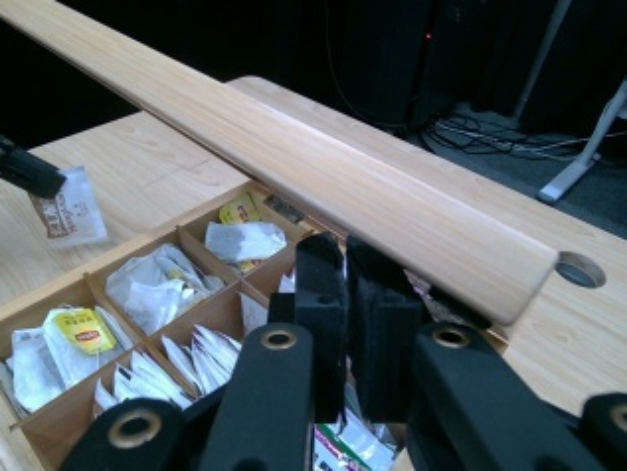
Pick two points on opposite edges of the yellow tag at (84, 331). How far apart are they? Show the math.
Physical span ~ 2.0 cm
Endpoints: (72, 341), (100, 318)
Span in pixels = sqrt((100 - 72)**2 + (341 - 318)**2) = 36 px
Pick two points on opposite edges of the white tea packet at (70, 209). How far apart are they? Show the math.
Physical span ~ 4.6 cm
Endpoints: (42, 219), (96, 201)
Span in pixels = sqrt((96 - 42)**2 + (219 - 201)**2) = 57 px
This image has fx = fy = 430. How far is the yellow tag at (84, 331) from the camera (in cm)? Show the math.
Depth = focal length * physical span / span in pixels = 430 * 2.0 / 36 = 23.9 cm
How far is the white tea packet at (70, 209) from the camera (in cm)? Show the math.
Depth = focal length * physical span / span in pixels = 430 * 4.6 / 57 = 34.7 cm
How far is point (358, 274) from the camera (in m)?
0.085
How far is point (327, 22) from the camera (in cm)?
163.1
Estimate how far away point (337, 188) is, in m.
0.084
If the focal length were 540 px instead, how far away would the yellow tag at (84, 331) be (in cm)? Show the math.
Depth = focal length * physical span / span in pixels = 540 * 2.0 / 36 = 30.0 cm
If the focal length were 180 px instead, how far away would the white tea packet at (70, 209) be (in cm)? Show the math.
Depth = focal length * physical span / span in pixels = 180 * 4.6 / 57 = 14.5 cm
